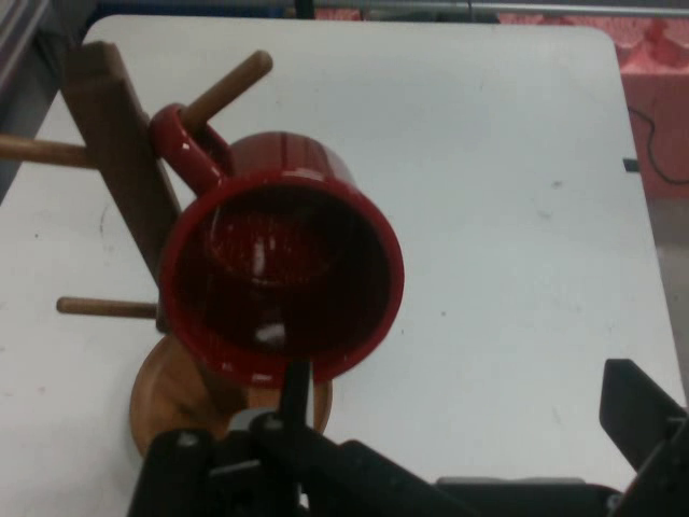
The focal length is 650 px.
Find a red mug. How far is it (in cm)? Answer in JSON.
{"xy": [283, 268], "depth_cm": 35.3}
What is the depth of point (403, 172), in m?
0.62
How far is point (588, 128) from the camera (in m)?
0.65
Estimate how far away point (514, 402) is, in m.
0.49
